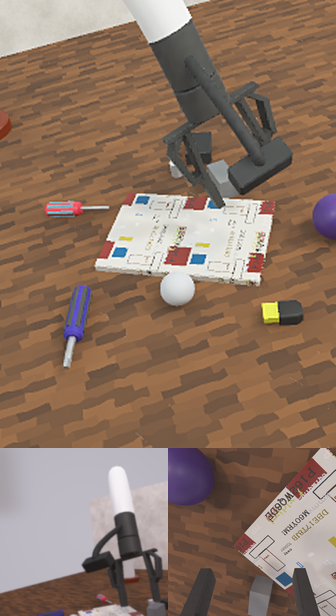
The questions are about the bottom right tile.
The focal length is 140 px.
Q1. how far ahead of the gripper tips is the ball at (181,475) along its axis
[cm]
A1. 4.1

Q2. From the fingertips, how far forward (along the gripper axis) is the block at (260,596) (cm)?
A2. 0.8

Q3. Where is the block at (260,596) left-right relative to the gripper fingers, and how far (cm)? Positive means right.
A3. 0.5

